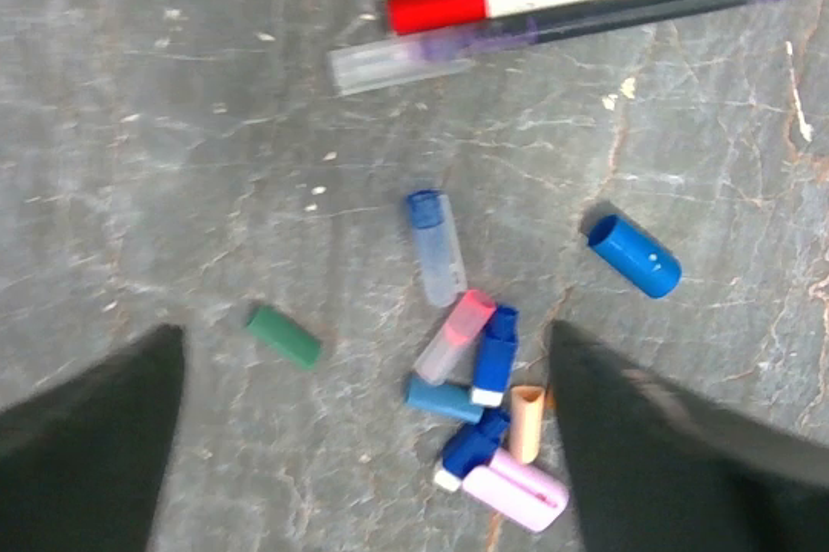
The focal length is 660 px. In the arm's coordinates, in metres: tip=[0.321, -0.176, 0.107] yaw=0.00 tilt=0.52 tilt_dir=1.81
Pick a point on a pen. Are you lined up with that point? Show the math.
Pen: at (428, 54)
Where the gripper would land: (403, 203)
Error right in the picture ≈ 0.008 m
Error up in the picture ≈ 0.053 m
Picture right, in the arm's axes = (cos(yaw), sin(yaw)) = (cos(0.00), sin(0.00)) = (1.000, 0.000)
Picture up, in the arm's axes = (-sin(yaw), cos(yaw)) = (0.000, 1.000)
Move = error right × picture right + error up × picture up = 0.008 × (1.000, 0.000) + 0.053 × (0.000, 1.000) = (0.008, 0.053) m
Goal = tip + move = (0.321, -0.176) + (0.008, 0.053) = (0.329, -0.123) m
Length of the move = √(0.008² + 0.053²) = 0.054 m
Lined up (within 0.02 m)? 0.054 ≥ 0.02, so no
